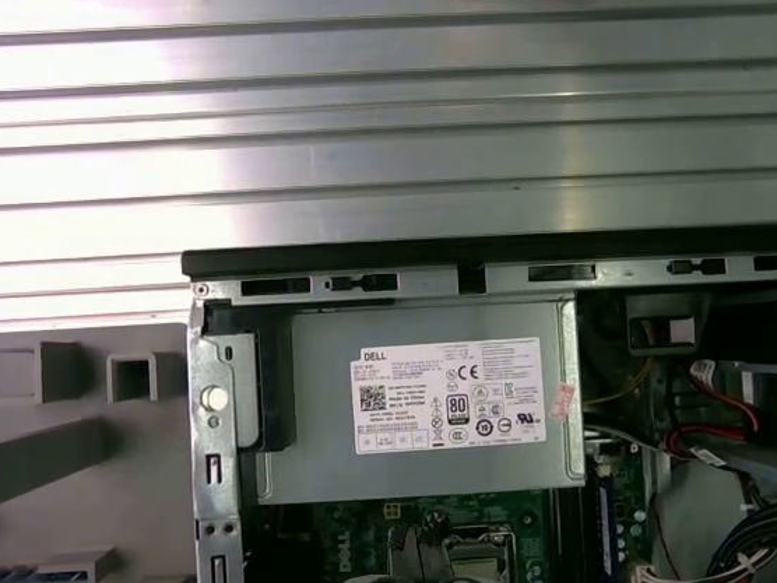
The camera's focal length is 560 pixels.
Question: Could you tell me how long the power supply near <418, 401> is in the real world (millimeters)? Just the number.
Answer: 111

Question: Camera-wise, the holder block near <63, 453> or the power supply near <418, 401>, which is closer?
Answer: power supply

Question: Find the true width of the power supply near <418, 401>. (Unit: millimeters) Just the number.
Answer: 78

